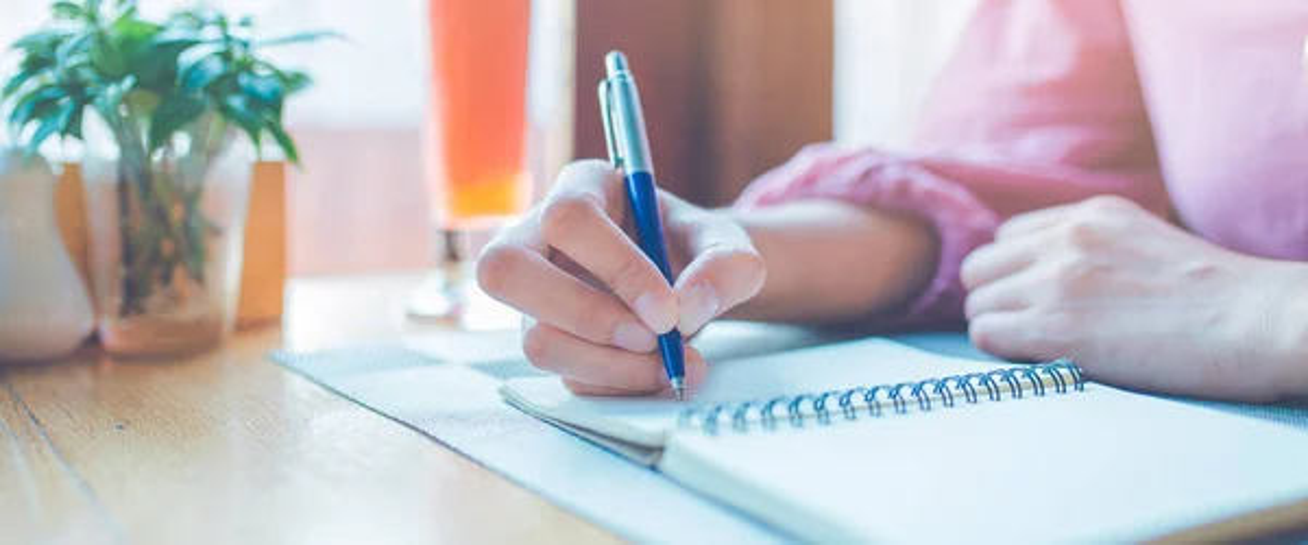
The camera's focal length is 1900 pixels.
Q: What's the depth of the small plant pot in this frame? Report lengths in centimeters. Number only.
A: 85.8
Q: What's the depth of the pen clip in this frame? Report lengths in centimeters. Number only.
A: 76.2
Q: What's the depth of the blue pen seen at (639, 186) in this frame? Report lengths in centimeters. Number only.
A: 72.4
Q: What's the depth of the point at (663, 358) in this frame? Report lengths in centimeters. Number only.
A: 67.1
Q: What's the depth of the point at (203, 227) in this frame? Report lengths in centimeters. Number only.
A: 86.8
Q: What's the depth of the point at (262, 245) in this frame? Report lengths in centimeters. Number only.
A: 95.9
Q: Report the depth value at the point at (840, 325). Report lengths in centimeters. Number only.
A: 89.8
Q: Say how far the point at (663, 358) is from the point at (262, 245). Report lengths in centimeters. Number only.
A: 35.3
